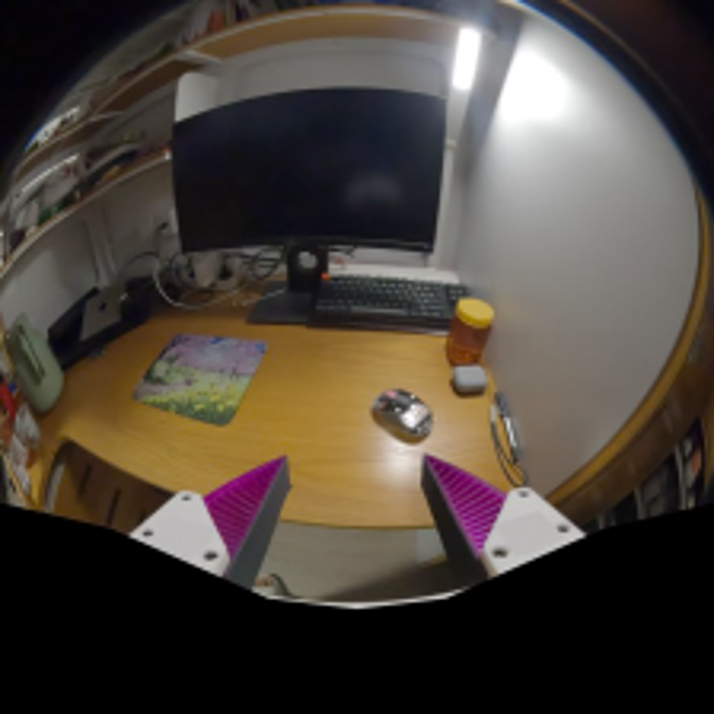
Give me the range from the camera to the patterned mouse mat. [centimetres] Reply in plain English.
Maybe 49.0 centimetres.
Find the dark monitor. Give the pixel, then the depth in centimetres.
(310, 167), 41.5 centimetres
